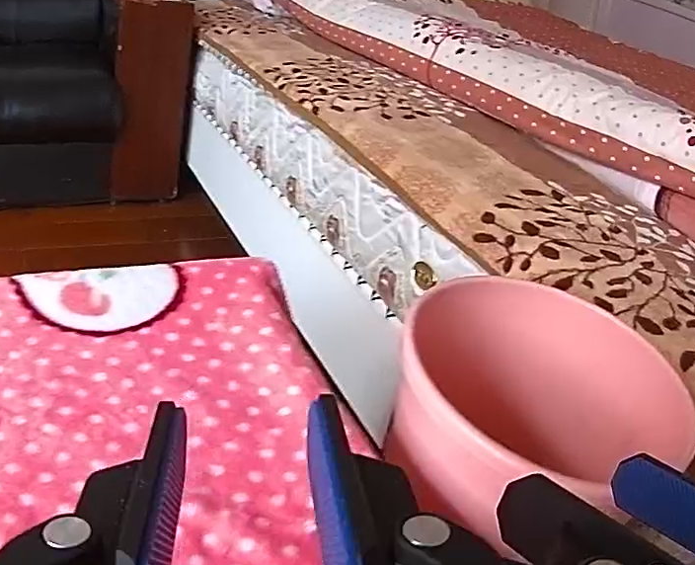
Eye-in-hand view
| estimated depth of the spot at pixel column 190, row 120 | 152.4 centimetres |
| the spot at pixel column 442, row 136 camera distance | 85.4 centimetres |
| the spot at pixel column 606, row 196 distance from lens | 76.1 centimetres |
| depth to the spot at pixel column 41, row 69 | 128.7 centimetres |
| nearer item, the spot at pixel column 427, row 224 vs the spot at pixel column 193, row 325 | the spot at pixel column 193, row 325 |
